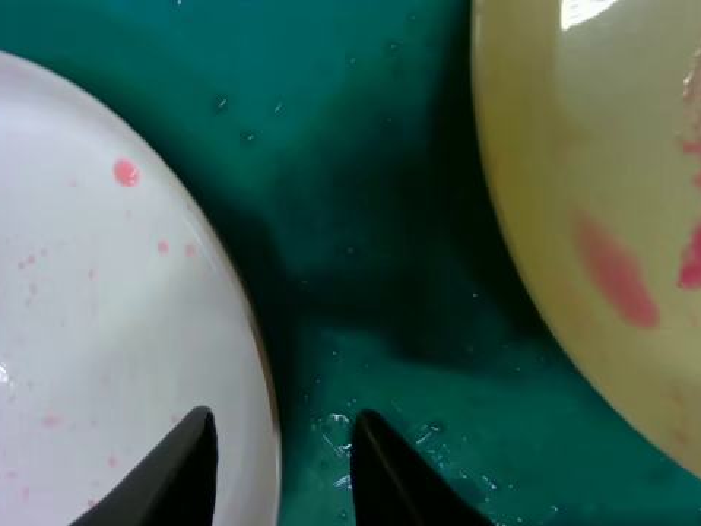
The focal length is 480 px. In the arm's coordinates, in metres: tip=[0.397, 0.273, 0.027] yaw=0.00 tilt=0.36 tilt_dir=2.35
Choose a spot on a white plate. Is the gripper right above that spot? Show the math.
White plate: at (89, 320)
Where the gripper would land: (310, 379)
Gap right in the picture ≈ -0.064 m
Gap up in the picture ≈ 0.010 m
Picture right, in the arm's axes = (cos(yaw), sin(yaw)) = (cos(0.00), sin(0.00)) = (1.000, 0.000)
Picture up, in the arm's axes = (-sin(yaw), cos(yaw)) = (0.000, 1.000)
Move = gap right · picture right + gap up · picture up = -0.064 · (1.000, 0.000) + 0.010 · (0.000, 1.000) = (-0.064, 0.010) m
New position = tip + move = (0.397, 0.273) + (-0.064, 0.010) = (0.333, 0.283) m
Distance to move = √((-0.064)² + 0.010²) = 0.065 m
Lined up (within 0.02 m)? 0.065 ≥ 0.02, so no
